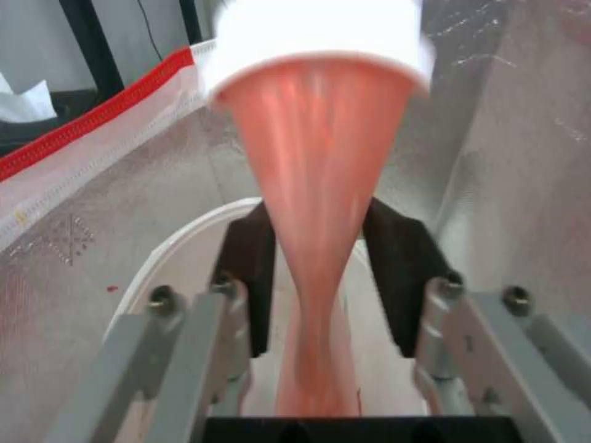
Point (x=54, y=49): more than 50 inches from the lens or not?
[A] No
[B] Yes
A
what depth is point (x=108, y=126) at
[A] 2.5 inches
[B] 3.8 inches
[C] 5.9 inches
C
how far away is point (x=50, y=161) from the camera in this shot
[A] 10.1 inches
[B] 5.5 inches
B
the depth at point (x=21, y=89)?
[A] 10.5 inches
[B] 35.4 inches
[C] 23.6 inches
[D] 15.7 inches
C
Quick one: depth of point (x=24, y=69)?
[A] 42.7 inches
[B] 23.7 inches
B
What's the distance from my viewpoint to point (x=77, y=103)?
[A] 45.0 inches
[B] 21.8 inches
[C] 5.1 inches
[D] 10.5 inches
B
